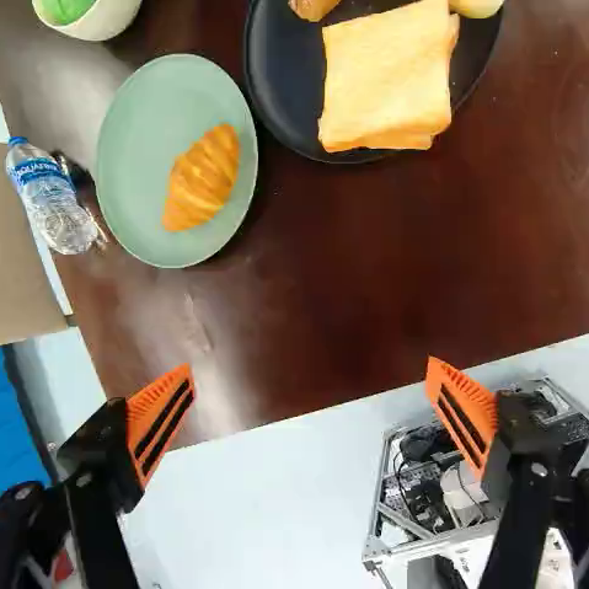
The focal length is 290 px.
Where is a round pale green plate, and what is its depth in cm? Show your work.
Position in the image: (177, 96)
Edge pixels: (177, 54), (177, 267)
Size in pixels = 267 - 54 = 213 px
Physical size ≈ 25.6 cm
Distance from the camera = focal length * physical size / size in pixels = 290 * 25.6 / 213 = 34.9 cm
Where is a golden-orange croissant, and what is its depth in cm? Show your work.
Position in the image: (202, 176)
Edge pixels: (194, 225), (210, 130)
Size in pixels = sqrt((210 - 194)^2 + (225 - 130)^2) = 96 px
Physical size ≈ 10.9 cm
Distance from the camera = focal length * physical size / size in pixels = 290 * 10.9 / 96 = 32.9 cm
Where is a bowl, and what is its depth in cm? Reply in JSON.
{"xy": [110, 16], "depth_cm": 34.7}
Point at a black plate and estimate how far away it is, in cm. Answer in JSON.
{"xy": [284, 47], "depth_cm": 31.7}
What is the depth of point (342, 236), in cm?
32.8
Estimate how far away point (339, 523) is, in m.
1.20
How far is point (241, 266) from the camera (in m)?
0.37
